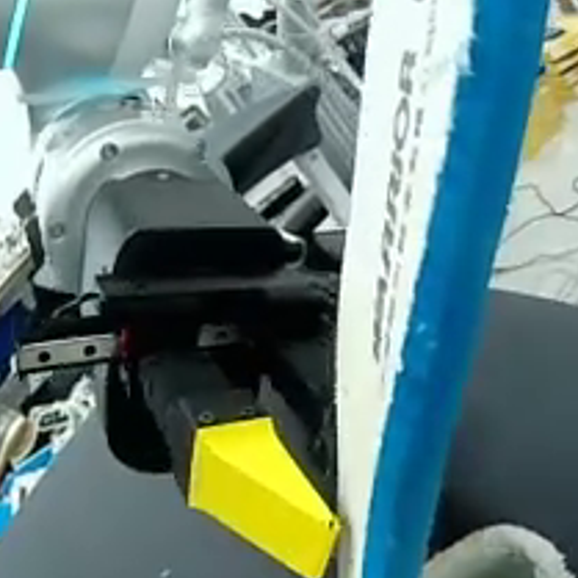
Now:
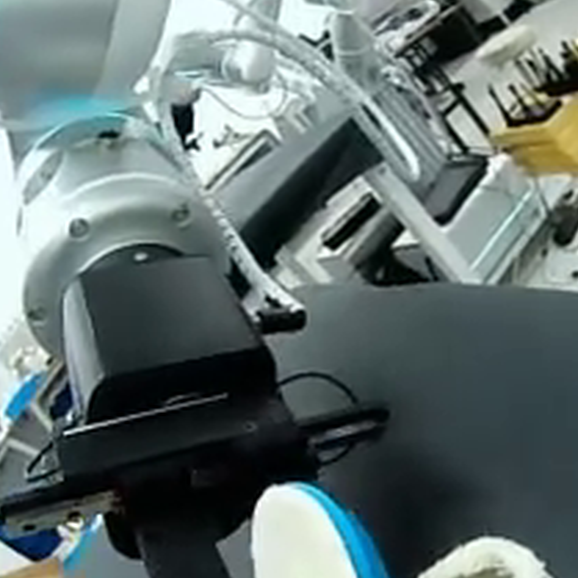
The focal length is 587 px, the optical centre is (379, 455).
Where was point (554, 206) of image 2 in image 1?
hidden
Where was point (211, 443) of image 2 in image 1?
moved
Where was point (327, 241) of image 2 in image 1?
hidden
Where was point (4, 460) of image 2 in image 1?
out of view
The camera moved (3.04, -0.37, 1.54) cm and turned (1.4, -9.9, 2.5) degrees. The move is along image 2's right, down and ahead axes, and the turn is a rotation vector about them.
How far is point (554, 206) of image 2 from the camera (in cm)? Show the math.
In image 1: hidden, so can't triangulate
Depth ≈ 175.8 cm
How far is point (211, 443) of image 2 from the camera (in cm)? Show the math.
In image 1: it moved, so can't triangulate
Depth ≈ 16.7 cm
